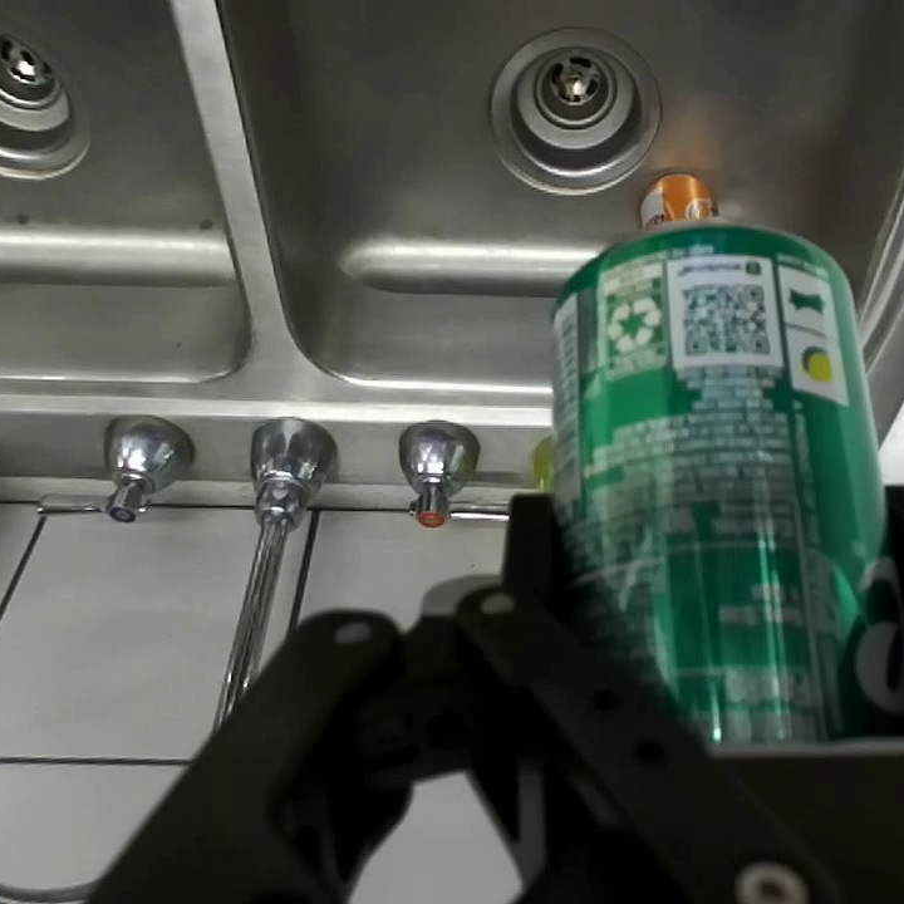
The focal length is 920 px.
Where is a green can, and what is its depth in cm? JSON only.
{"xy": [720, 494], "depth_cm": 13.5}
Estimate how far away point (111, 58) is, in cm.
58.1
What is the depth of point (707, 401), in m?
0.140
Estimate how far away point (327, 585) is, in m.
0.668
